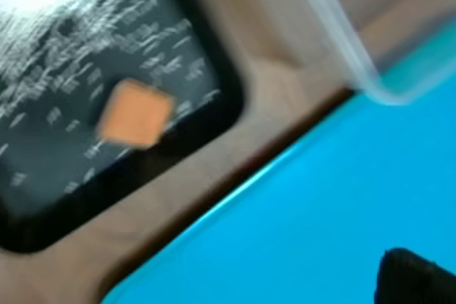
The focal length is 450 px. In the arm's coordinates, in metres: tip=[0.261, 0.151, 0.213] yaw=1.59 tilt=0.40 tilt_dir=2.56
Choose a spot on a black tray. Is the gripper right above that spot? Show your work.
Black tray: pixel (29, 210)
Spot straight below the gripper: (87, 115)
Offset right in the picture: about -0.039 m
Offset up in the picture: about -0.064 m
Picture right, in the arm's axes = (cos(yaw), sin(yaw)) = (cos(1.59), sin(1.59)) = (-0.019, 1.000)
Picture up, in the arm's axes = (-sin(yaw), cos(yaw)) = (-1.000, -0.019)
Move = offset right * picture right + offset up * picture up = -0.039 * (-0.019, 1.000) + (-0.064) * (-1.000, -0.019) = (0.065, -0.038) m
Goal = tip + move = (0.261, 0.151) + (0.065, -0.038) = (0.326, 0.113) m
Length of the move = sqrt(0.065^2 + (-0.038)^2) = 0.075 m
Lined up (within 0.02 m)? 0.075 >= 0.02, so no
